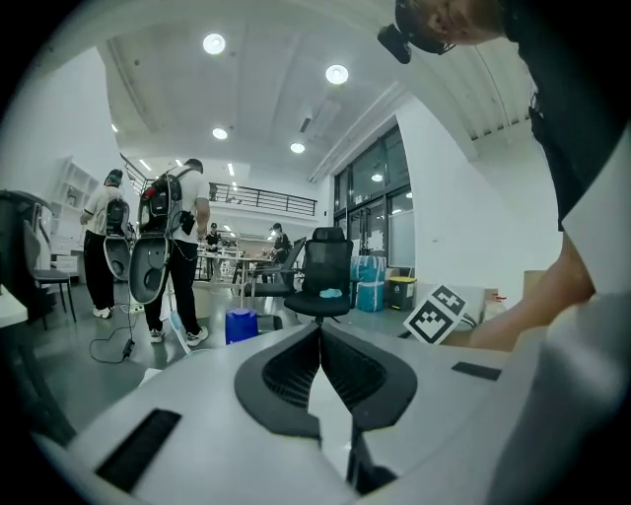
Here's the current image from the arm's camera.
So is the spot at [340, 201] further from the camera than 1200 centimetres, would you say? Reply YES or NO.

NO

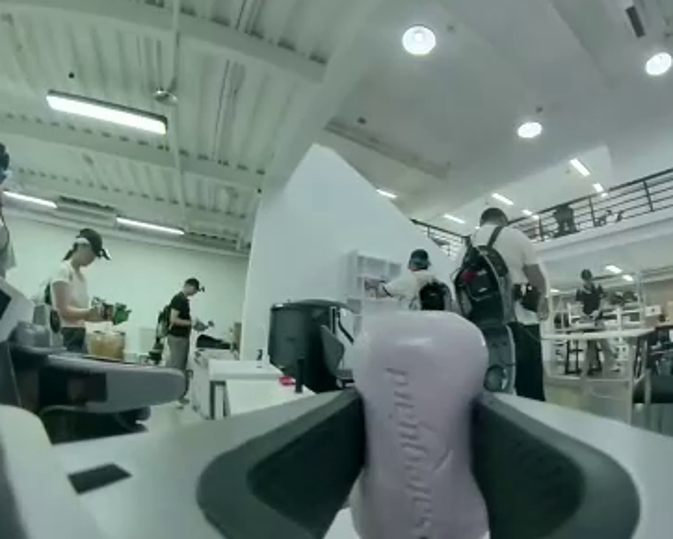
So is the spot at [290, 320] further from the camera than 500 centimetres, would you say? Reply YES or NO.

NO

